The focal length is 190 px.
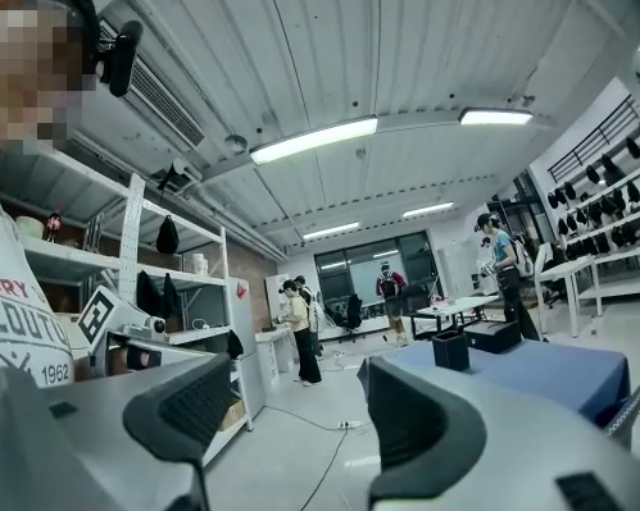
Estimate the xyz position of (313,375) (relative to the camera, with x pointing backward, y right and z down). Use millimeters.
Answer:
(-2335, -57, 1605)

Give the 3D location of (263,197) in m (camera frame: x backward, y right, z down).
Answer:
(-2.821, -0.857, -0.894)

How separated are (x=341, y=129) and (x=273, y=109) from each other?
659mm

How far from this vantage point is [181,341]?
0.989 metres

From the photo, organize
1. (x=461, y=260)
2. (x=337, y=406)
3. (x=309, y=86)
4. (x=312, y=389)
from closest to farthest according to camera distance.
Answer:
1. (x=309, y=86)
2. (x=337, y=406)
3. (x=312, y=389)
4. (x=461, y=260)

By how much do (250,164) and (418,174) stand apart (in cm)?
279.4

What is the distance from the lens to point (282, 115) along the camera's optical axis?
158.7cm

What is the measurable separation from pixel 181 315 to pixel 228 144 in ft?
5.492

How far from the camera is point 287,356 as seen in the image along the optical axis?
117.28 inches

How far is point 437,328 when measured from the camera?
79.64 inches

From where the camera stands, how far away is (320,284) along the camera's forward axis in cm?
450.6

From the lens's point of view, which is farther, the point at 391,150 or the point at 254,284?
the point at 254,284

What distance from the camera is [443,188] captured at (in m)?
3.540

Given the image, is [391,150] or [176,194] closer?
[176,194]

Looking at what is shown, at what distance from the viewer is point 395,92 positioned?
5.022 ft

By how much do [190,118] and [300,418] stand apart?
276.9 centimetres

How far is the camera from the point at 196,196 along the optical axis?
6.191ft

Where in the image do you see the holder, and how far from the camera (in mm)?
(450, 351), 496 mm
